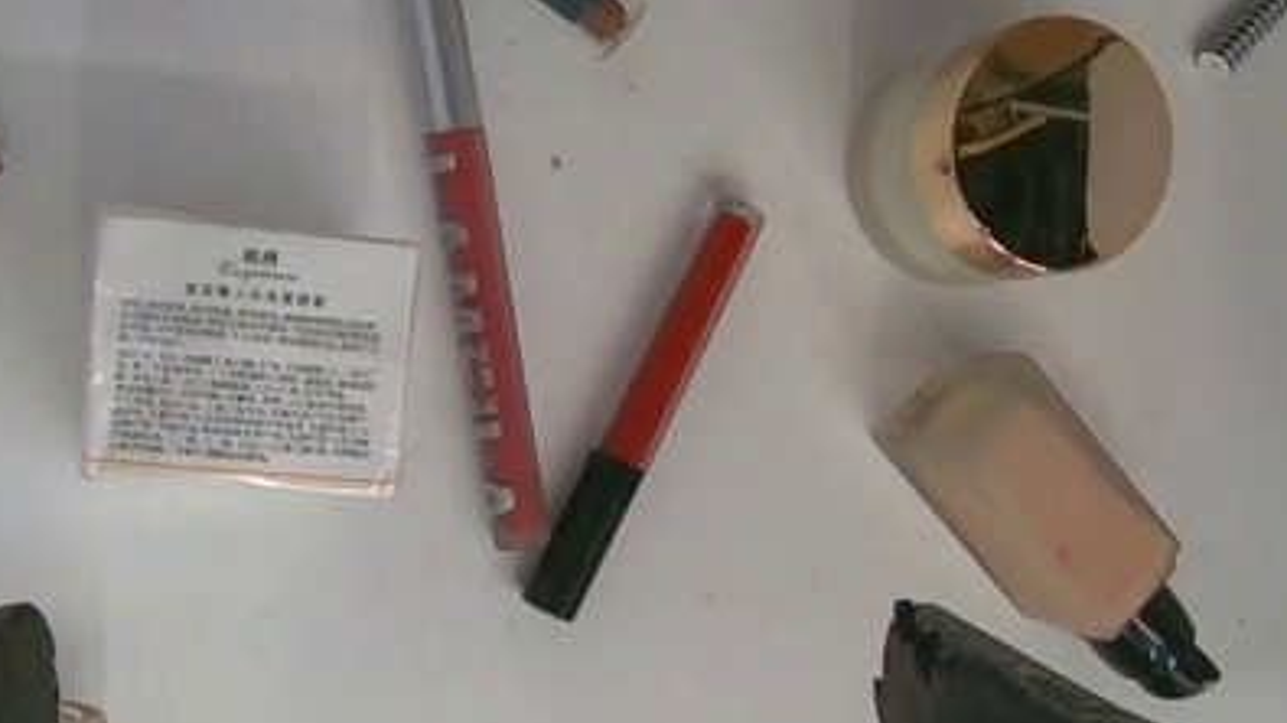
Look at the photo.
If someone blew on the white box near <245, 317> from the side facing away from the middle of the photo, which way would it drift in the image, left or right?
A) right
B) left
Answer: A) right
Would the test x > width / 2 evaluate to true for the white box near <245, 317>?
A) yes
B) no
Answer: B) no
